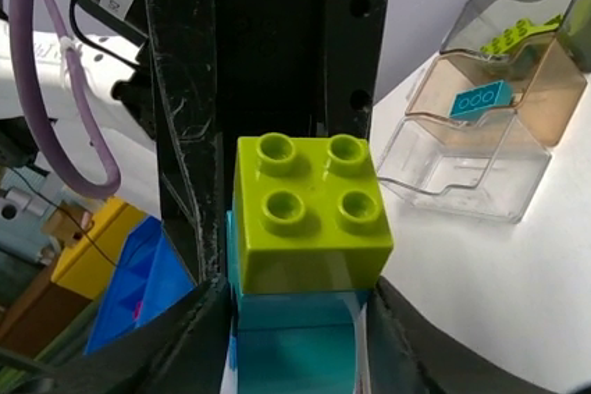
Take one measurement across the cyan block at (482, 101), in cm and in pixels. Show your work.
True span: about 6.9 cm
Endpoints: (451, 112), (512, 91)
Span in the image = sqrt((512 - 451)^2 + (112 - 91)^2) = 65 px
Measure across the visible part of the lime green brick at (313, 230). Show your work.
True span: about 3.5 cm
Endpoints: (309, 139), (316, 289)
Span in the image = sqrt((316 - 309)^2 + (289 - 139)^2) = 150 px
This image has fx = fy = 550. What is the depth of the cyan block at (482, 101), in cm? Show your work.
Depth = focal length * true span / span in the image = 550 * 6.9 / 65 = 58.4 cm
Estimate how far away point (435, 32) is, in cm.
77.0
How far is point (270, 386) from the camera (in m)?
0.143
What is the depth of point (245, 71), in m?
0.203
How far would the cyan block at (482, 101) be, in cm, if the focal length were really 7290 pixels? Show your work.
Depth = focal length * true span / span in the image = 7290 * 6.9 / 65 = 773.9 cm
